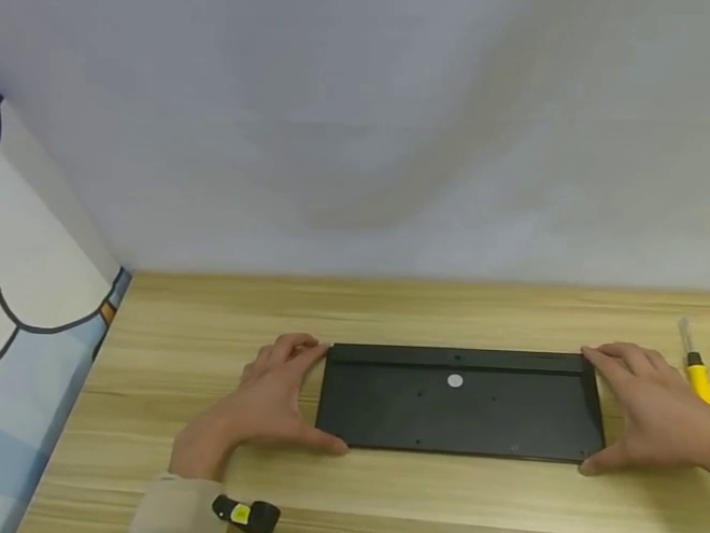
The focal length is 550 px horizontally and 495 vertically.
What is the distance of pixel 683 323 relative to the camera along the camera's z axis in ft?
1.893

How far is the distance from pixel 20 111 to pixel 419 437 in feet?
1.715

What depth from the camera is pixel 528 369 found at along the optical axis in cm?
55.4

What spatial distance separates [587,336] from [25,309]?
588 mm

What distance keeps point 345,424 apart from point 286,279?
0.211m

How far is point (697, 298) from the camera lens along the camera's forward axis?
0.581 meters

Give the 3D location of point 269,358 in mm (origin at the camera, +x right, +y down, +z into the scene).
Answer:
(-88, 104, 559)

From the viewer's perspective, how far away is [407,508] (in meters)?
0.485

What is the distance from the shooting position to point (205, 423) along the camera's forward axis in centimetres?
47.5

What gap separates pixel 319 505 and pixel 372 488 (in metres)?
0.052

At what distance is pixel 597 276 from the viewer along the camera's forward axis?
60.1 cm

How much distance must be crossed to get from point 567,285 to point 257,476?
0.403 meters

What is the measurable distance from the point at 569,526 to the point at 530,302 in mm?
258

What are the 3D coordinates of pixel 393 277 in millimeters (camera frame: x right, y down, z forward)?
(45, 15, 644)

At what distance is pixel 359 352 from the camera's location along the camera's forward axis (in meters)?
0.605

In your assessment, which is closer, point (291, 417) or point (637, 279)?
point (291, 417)

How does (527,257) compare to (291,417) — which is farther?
(527,257)

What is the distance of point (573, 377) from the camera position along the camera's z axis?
553 millimetres

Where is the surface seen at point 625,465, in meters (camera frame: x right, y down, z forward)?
(0.240, 0.196, 0.468)

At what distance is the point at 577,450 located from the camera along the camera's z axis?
0.504 metres
